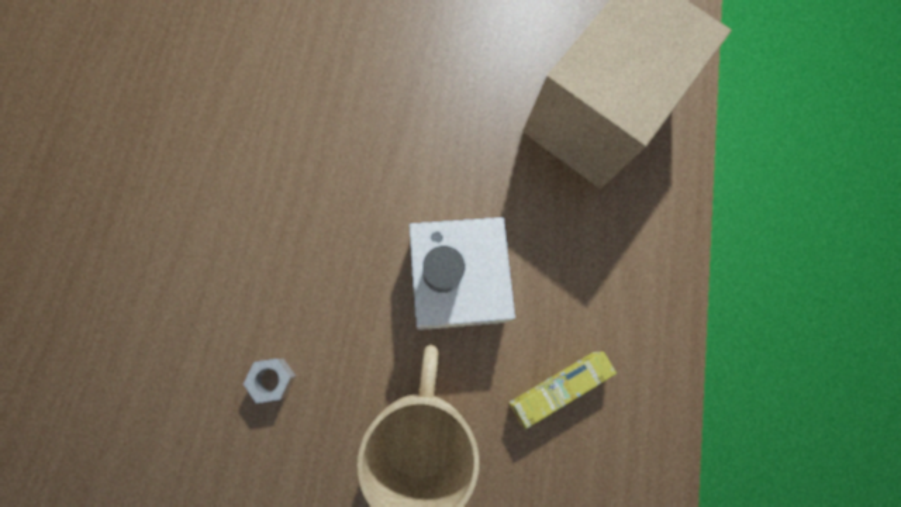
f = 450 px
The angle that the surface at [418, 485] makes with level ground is 84 degrees.
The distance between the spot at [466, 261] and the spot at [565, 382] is 13.0 cm.
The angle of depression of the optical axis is 77 degrees.
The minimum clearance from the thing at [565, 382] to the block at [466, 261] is 6.1 cm.
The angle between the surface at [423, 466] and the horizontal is 0 degrees.
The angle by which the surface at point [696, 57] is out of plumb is 90 degrees.
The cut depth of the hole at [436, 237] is 0.6 cm.
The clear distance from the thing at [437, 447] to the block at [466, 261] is 1.7 cm.
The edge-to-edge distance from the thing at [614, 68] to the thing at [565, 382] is 15.6 cm.
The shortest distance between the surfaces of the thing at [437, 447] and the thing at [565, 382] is 4.5 cm.
